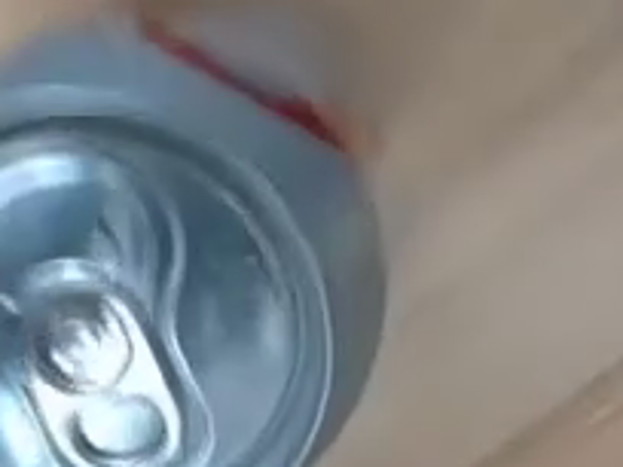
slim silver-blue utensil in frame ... False.
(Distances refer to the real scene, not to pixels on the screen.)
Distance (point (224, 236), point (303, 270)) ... 0.012 m.
